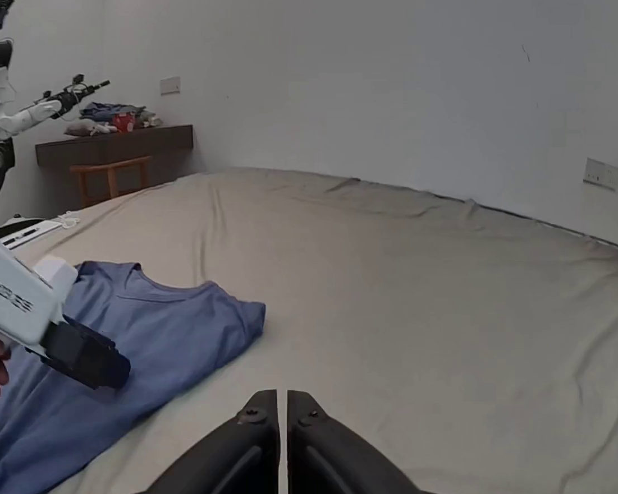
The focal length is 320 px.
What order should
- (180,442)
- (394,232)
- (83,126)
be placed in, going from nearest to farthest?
1. (180,442)
2. (394,232)
3. (83,126)

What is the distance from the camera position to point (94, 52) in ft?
5.483

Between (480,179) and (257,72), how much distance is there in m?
1.094

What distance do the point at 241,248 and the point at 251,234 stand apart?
80mm

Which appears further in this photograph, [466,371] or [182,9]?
[182,9]

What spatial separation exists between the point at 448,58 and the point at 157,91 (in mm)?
1595

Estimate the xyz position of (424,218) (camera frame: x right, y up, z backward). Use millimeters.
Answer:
(350, 88, -924)

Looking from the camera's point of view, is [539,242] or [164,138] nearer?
[539,242]

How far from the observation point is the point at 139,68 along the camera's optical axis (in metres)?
1.643

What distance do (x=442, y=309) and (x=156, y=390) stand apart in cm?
42.3

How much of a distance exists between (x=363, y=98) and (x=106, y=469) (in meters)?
1.371

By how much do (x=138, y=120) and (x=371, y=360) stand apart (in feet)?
5.632

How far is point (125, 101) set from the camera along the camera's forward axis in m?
1.785

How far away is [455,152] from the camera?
1145 mm

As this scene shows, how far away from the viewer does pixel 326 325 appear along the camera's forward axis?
16.92 inches

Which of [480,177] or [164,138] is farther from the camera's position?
[164,138]

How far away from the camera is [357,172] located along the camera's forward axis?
4.420 ft

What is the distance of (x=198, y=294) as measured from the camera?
437mm

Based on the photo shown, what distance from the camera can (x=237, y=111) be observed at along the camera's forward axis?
1.484 meters

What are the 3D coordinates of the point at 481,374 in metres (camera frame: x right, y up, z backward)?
(0.218, -0.156, -0.342)

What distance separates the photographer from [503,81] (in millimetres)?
966

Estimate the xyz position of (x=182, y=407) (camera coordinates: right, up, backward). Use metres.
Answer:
(-0.127, -0.163, -0.278)

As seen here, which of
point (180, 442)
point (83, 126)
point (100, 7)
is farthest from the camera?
point (100, 7)
